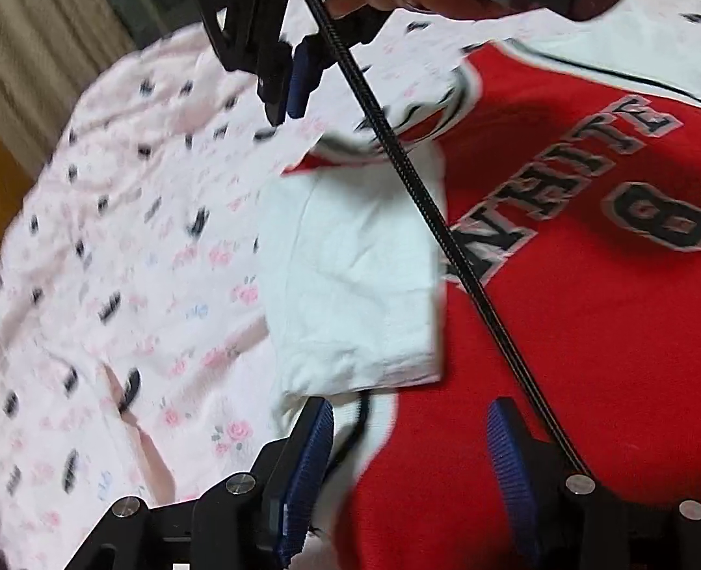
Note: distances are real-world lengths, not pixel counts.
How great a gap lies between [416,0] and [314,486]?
12.9cm

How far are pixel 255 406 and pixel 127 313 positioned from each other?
8.04 inches

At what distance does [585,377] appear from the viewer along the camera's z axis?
103 mm

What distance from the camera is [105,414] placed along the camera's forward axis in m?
0.198

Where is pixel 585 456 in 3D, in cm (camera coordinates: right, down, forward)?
(6.3, 4.7, 8.8)

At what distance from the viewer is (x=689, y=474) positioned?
0.221 feet

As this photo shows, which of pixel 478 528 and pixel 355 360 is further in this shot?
pixel 355 360

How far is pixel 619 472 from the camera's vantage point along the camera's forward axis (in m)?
0.080

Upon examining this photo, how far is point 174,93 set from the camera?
606 mm

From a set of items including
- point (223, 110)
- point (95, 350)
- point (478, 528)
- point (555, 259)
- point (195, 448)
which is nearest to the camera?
point (478, 528)

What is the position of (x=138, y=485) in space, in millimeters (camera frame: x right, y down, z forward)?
(-111, 97, 163)

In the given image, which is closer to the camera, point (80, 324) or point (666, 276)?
point (666, 276)

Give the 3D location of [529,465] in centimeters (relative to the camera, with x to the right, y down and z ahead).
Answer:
(3.8, 4.0, 7.4)

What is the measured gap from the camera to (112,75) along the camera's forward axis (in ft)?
1.986

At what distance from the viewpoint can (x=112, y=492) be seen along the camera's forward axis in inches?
6.75

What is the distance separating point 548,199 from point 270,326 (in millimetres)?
136

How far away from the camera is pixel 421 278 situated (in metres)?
0.156

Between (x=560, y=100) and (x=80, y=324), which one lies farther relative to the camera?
(x=80, y=324)

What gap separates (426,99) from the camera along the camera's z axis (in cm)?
28.7

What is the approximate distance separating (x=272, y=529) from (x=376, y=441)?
2.46 inches

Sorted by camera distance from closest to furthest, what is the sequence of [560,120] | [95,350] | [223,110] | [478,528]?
1. [478,528]
2. [560,120]
3. [95,350]
4. [223,110]

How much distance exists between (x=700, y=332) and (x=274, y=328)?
0.166 meters

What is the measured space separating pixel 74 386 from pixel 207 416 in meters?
0.211
